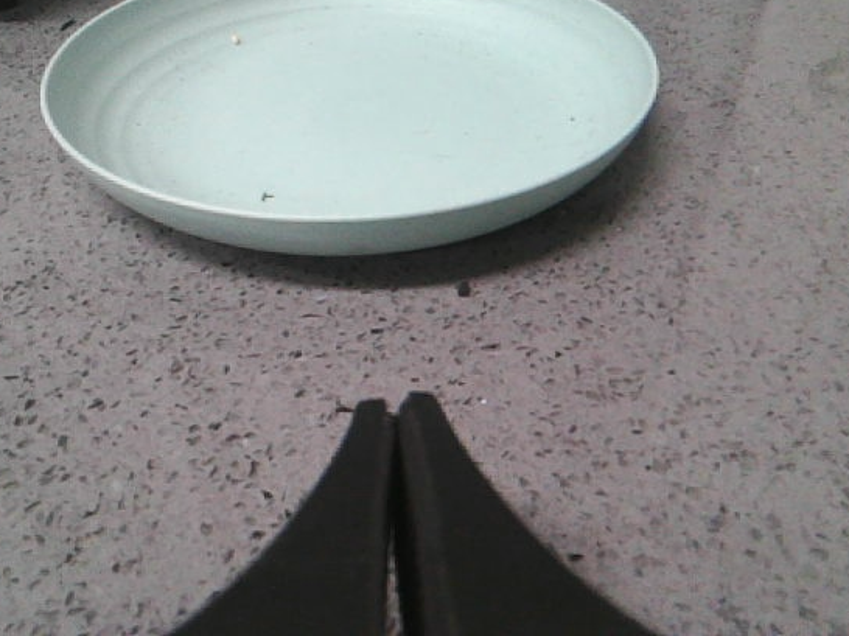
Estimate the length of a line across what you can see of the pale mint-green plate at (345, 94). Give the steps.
Real size ~ 18.3 cm
Opposite edges: (41, 105), (653, 105)
Size in the image = 653 - 41 = 612 px
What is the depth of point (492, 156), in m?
0.251
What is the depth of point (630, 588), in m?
0.140
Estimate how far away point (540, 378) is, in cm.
17.9
